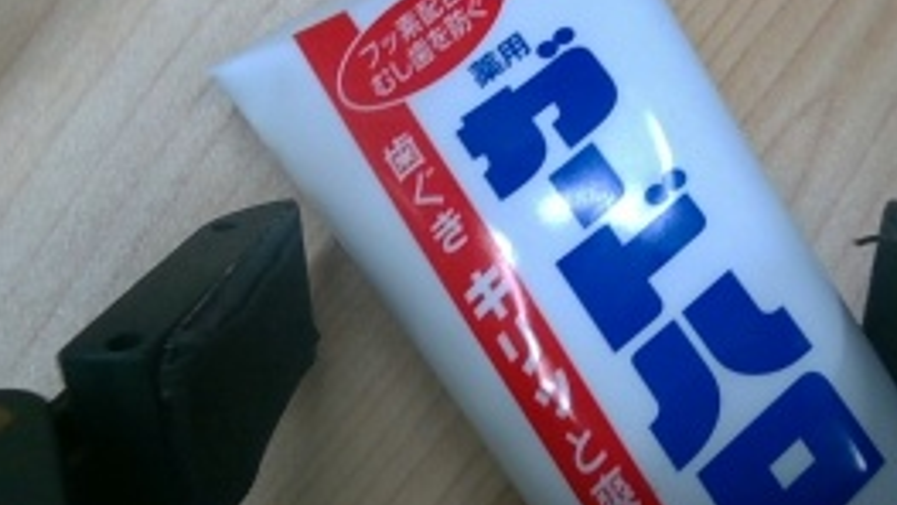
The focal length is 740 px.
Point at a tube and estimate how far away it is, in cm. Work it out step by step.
Position in the image: (523, 172)
Endpoints: (493, 449), (812, 260)
Size in the image = sqrt((812 - 493)^2 + (449 - 260)^2) = 371 px
Actual size: about 4.2 cm
Depth = focal length * actual size / size in the image = 740 * 4.2 / 371 = 8.4 cm
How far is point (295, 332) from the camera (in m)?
0.09
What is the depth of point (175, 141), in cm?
10.3
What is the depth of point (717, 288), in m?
0.08
